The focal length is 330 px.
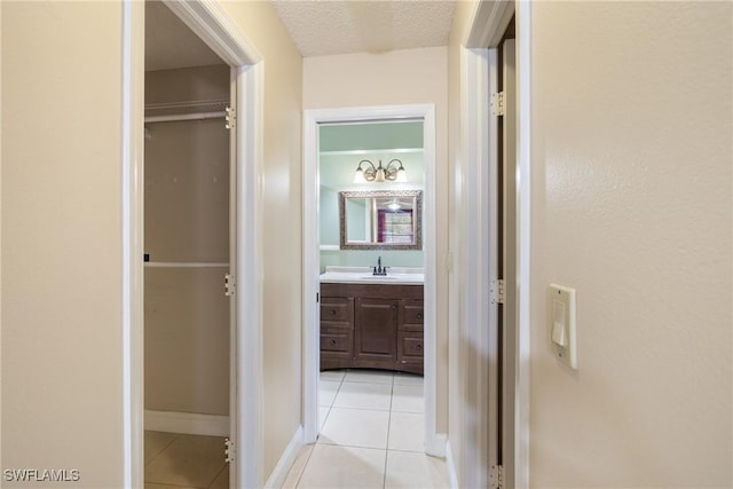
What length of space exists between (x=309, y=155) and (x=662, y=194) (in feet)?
6.38

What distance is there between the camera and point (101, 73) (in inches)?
29.2

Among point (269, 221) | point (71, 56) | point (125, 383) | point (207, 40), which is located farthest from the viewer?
point (269, 221)

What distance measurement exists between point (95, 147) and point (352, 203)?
2.89 m

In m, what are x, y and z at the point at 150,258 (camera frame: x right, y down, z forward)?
(-1.49, 0.09, 2.25)

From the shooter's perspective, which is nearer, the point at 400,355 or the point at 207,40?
the point at 207,40

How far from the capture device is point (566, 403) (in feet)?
1.83

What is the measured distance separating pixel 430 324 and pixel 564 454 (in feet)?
4.80

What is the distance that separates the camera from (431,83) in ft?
6.73

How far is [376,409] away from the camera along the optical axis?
2.51 meters

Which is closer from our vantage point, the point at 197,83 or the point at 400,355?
the point at 197,83

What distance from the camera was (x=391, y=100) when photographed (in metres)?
2.07

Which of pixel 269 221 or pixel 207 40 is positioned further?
pixel 269 221

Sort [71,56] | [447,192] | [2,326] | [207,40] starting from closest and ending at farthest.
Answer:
[2,326], [71,56], [207,40], [447,192]

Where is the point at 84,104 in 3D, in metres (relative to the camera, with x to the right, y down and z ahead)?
(-0.61, -0.30, 0.70)

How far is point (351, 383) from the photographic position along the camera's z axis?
9.70 feet

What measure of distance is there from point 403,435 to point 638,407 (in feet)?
6.83

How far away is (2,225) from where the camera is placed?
0.57 m

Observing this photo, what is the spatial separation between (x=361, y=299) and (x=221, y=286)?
4.14 ft

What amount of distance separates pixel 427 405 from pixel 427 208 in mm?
1223

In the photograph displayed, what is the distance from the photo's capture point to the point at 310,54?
2.11 m

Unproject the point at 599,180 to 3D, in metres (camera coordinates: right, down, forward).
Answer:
(0.34, -0.09, 0.48)

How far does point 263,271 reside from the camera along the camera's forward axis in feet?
5.07
